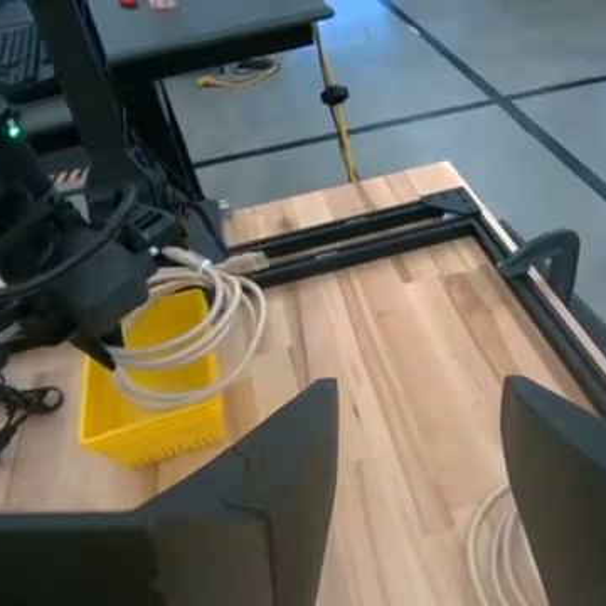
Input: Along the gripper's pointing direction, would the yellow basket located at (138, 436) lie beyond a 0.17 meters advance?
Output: yes
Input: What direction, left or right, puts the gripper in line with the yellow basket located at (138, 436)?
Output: left
